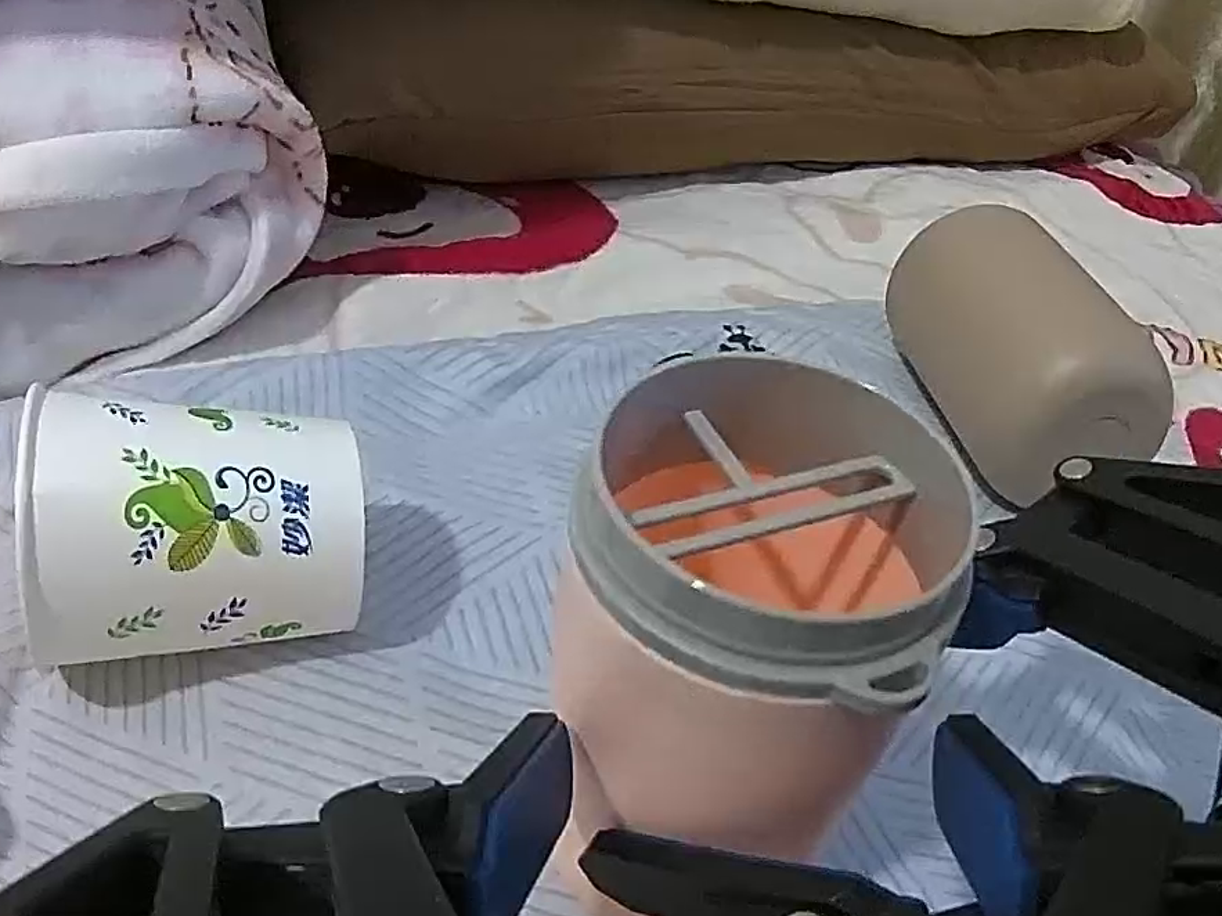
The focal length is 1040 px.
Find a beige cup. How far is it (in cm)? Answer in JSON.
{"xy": [771, 536], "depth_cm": 14.9}
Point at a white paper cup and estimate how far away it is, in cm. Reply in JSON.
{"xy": [163, 530], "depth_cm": 19.3}
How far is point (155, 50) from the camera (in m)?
0.274
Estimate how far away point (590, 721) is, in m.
0.157
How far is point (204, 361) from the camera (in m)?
0.329
